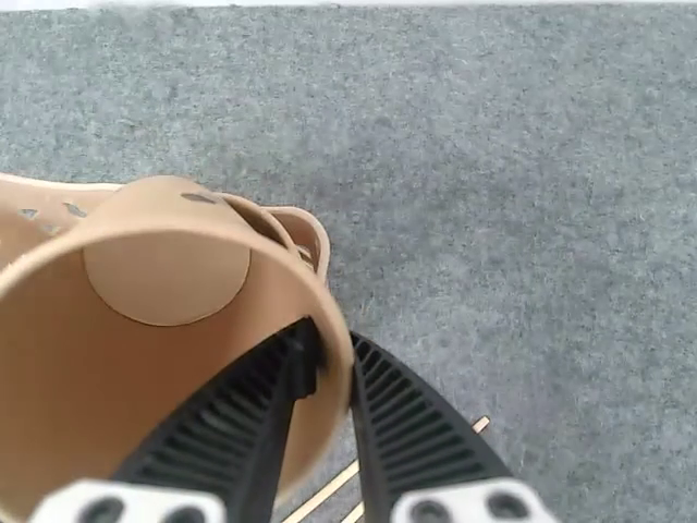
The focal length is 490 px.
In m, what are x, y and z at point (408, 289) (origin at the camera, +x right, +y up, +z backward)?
(0.043, -0.021, -0.321)

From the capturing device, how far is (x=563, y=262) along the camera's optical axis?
1.040 ft

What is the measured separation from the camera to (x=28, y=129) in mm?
365

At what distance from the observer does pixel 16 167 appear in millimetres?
361

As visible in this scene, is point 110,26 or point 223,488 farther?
point 110,26

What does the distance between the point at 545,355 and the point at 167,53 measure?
1.110ft

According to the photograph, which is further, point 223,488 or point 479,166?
point 479,166

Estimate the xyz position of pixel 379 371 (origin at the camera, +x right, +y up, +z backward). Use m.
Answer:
(0.008, -0.027, -0.115)

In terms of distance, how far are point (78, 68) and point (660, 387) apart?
17.85 inches

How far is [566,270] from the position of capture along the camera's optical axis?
0.32 meters

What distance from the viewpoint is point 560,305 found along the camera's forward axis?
1.022ft

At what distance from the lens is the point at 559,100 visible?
1.117 ft

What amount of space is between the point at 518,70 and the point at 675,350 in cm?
20.8

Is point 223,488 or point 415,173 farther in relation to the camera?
point 415,173

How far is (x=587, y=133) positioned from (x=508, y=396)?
18.2 centimetres

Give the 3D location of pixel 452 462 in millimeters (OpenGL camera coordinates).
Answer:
(19, -36, -86)

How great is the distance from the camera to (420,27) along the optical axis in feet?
1.18

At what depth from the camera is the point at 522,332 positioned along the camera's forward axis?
310mm

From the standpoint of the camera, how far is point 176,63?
1.208 ft

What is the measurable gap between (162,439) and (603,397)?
0.29 metres

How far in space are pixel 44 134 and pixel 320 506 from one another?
0.32 meters
